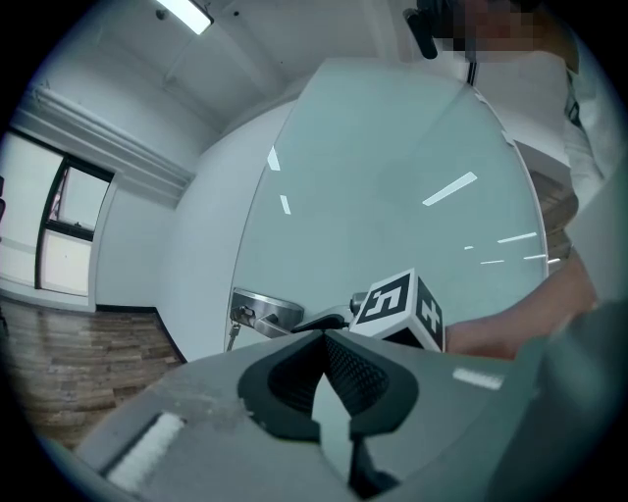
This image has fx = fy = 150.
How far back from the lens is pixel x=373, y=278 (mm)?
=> around 381 millimetres
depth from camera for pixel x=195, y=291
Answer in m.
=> around 0.847 metres
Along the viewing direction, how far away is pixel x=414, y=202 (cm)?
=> around 37.0 centimetres
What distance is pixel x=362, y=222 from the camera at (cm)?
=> around 42.6 centimetres
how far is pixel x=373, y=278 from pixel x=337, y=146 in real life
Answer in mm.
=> around 535 millimetres
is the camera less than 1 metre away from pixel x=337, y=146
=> yes
